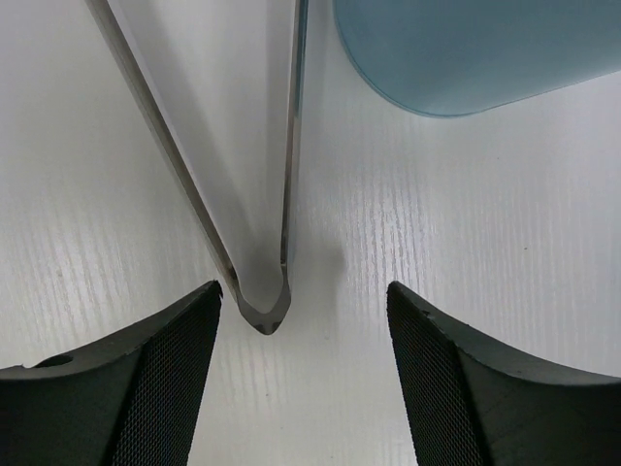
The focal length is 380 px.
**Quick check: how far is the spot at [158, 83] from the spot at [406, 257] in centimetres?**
13.6

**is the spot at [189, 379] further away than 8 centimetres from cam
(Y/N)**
Y.

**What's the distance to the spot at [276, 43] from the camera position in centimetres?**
16.4

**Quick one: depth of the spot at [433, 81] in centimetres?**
13.5

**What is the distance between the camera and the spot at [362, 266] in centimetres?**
18.2

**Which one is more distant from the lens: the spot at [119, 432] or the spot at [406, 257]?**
spot at [406, 257]

